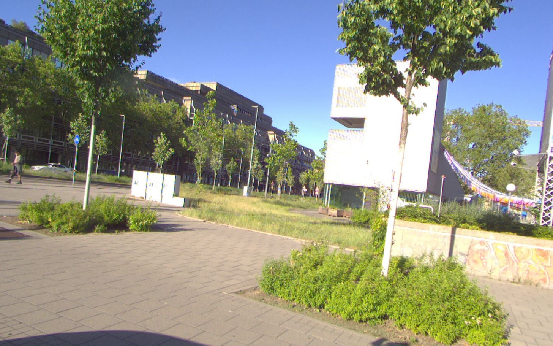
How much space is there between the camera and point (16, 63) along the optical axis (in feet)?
170

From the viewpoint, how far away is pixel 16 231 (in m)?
7.40

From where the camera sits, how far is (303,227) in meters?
12.3

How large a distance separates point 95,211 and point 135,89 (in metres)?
3.01

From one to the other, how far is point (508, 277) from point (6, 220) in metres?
11.0

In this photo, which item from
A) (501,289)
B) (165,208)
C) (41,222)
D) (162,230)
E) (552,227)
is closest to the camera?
(501,289)

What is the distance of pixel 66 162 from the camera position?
64.8 metres

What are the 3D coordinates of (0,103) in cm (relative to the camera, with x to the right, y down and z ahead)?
(-3637, -864, 5147)

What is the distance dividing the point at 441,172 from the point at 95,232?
35.1 m

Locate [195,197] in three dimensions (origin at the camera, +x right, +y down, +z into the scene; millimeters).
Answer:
(-5310, 1567, 24635)

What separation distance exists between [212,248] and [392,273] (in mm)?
3665

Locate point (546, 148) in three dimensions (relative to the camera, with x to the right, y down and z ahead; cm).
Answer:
(1030, -91, 1402)

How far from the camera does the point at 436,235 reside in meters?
8.29

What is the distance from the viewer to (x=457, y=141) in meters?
79.2

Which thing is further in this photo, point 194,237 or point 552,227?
point 552,227

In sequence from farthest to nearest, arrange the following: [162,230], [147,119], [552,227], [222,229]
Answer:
1. [147,119]
2. [552,227]
3. [222,229]
4. [162,230]

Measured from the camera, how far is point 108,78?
9213mm

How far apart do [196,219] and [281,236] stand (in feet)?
10.8

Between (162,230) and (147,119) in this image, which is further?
(147,119)

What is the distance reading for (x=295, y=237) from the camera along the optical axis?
10380 millimetres

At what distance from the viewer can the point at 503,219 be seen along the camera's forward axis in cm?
1244

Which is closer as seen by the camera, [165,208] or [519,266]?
[519,266]

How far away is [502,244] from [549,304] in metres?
1.85
